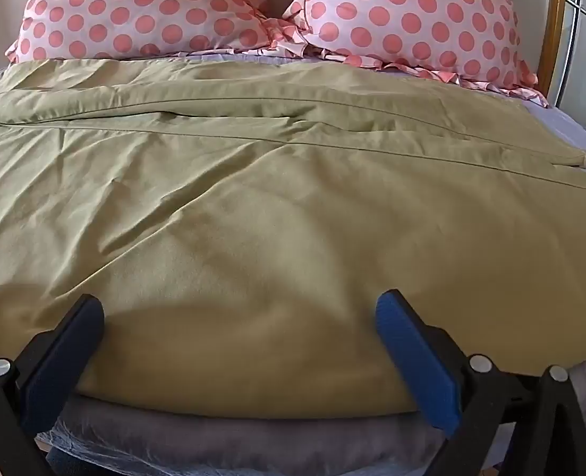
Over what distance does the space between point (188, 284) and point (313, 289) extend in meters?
0.049

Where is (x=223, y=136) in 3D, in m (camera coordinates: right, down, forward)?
(-0.045, -0.067, 0.206)

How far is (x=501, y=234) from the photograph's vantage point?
0.162 m

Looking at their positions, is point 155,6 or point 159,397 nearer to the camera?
point 159,397

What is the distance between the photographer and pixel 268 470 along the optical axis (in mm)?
79

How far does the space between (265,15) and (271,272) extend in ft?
1.743

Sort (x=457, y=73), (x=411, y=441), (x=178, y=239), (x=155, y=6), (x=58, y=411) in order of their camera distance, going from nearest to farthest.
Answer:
(x=58, y=411) < (x=411, y=441) < (x=178, y=239) < (x=155, y=6) < (x=457, y=73)

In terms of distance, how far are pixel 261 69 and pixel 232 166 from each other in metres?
0.194

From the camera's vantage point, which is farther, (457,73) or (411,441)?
(457,73)

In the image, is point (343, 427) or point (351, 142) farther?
point (351, 142)

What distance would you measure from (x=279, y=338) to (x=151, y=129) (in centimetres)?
17.5

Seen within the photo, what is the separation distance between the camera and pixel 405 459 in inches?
3.25

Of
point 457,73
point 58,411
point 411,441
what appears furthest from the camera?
point 457,73

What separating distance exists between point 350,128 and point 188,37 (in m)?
0.294

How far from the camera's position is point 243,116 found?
0.226 m

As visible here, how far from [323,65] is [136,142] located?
20.9 centimetres

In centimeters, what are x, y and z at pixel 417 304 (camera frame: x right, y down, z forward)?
(5.2, 2.8, 12.7)

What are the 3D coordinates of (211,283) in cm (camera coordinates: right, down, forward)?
(-3.1, 1.8, 12.4)

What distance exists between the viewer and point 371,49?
377mm

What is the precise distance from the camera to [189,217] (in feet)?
0.489

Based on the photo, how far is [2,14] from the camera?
38.1 cm

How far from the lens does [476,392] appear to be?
62 mm

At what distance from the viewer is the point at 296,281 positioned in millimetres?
129
